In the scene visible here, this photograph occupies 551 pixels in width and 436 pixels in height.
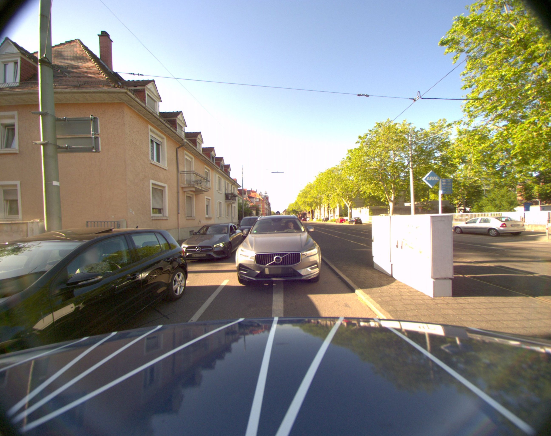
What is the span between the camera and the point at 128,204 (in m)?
9.46

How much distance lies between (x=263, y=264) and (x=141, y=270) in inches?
80.0

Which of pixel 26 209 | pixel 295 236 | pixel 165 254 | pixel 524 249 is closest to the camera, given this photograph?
pixel 165 254

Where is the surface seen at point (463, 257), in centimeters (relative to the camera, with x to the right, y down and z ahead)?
(669, 131, 692)

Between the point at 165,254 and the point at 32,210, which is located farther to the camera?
the point at 32,210

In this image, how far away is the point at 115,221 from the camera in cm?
926

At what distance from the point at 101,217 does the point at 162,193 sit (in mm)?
3748

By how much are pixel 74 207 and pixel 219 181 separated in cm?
1631

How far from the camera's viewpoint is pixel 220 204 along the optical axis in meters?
24.9

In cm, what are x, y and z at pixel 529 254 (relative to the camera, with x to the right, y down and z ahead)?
(917, 126, 701)

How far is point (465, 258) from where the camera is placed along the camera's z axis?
6.57 m

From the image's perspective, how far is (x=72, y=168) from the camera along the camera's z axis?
9175 mm

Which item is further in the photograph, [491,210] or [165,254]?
[491,210]

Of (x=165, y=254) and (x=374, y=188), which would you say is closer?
(x=165, y=254)

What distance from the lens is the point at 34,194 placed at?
9.20 m

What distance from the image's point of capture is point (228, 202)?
27.2 m

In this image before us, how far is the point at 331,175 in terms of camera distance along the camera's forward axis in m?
44.0

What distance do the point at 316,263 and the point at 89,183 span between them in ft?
37.1

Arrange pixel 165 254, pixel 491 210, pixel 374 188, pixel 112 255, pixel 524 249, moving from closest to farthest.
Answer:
pixel 112 255 → pixel 165 254 → pixel 524 249 → pixel 491 210 → pixel 374 188

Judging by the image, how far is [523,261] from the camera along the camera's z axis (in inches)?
241

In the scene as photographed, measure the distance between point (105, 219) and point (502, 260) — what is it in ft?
52.3

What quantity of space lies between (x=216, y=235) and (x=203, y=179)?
8563 mm

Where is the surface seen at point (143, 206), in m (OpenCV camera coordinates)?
(-7.20, -0.74, 10.47)
